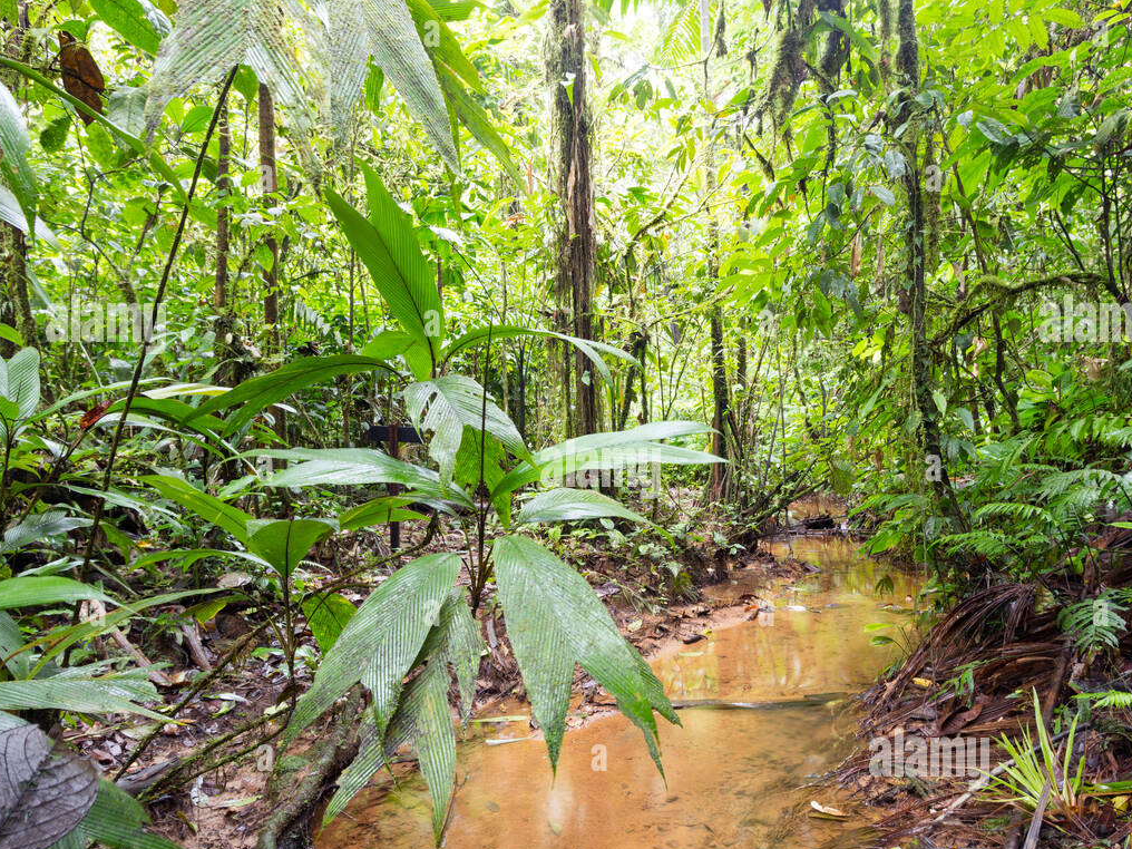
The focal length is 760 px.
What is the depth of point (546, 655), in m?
0.84
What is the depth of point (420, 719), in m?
0.89
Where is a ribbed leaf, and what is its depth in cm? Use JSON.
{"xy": [422, 713], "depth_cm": 88.7}
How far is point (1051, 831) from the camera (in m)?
1.32
